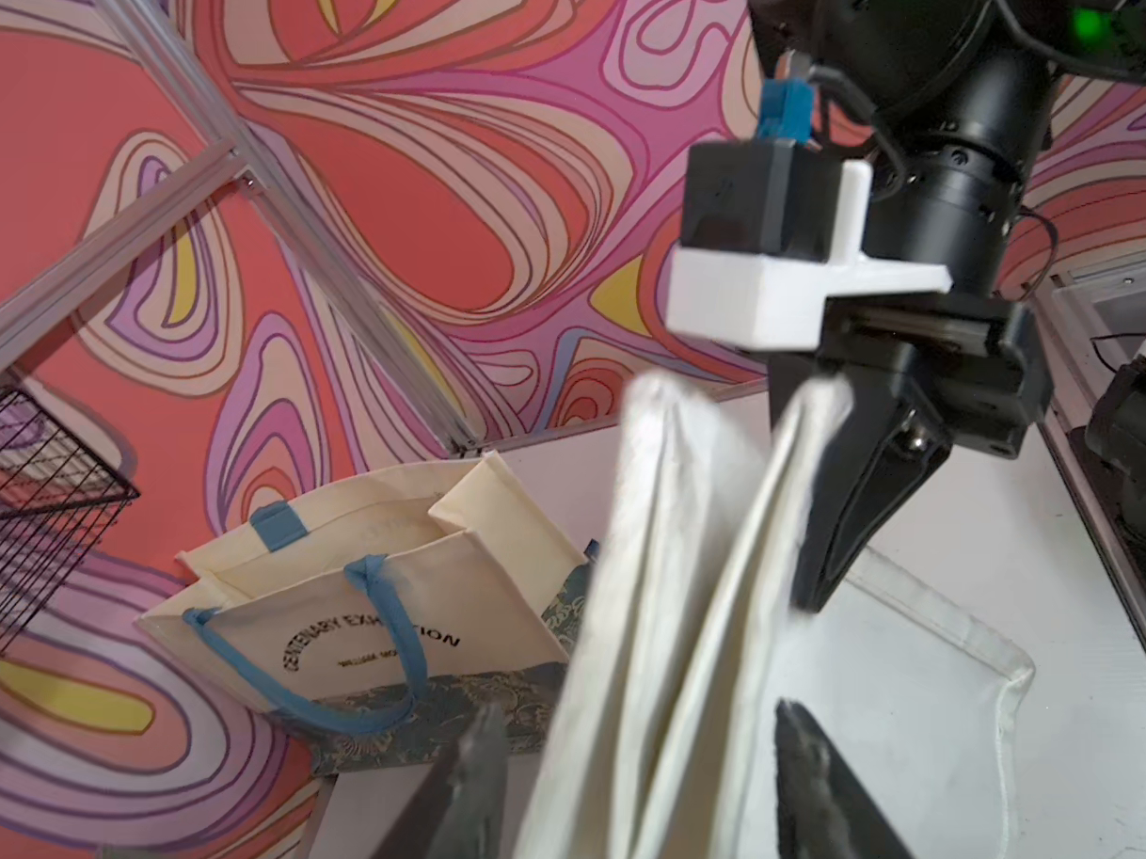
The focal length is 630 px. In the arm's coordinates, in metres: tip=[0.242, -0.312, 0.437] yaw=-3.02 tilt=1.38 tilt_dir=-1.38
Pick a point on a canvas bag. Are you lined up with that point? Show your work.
Canvas bag: at (381, 585)
Where the gripper would land, going straight down: below the image
Offset right in the image: about -0.274 m
Offset up in the image: about 0.228 m
Image right, in the arm's axes = (cos(yaw), sin(yaw)) = (cos(-3.02), sin(-3.02)) = (-0.993, -0.121)
Image up, in the arm's axes = (-sin(yaw), cos(yaw)) = (0.121, -0.993)
Move = offset right * image right + offset up * image up = -0.274 * (-0.993, -0.121) + 0.228 * (0.121, -0.993) = (0.300, -0.193) m
Target = tip + move = (0.242, -0.312) + (0.300, -0.193) = (0.542, -0.505) m
Length of the move = sqrt(0.300^2 + (-0.193)^2) = 0.357 m
Lined up (within 0.02 m)? 0.357 >= 0.02, so no
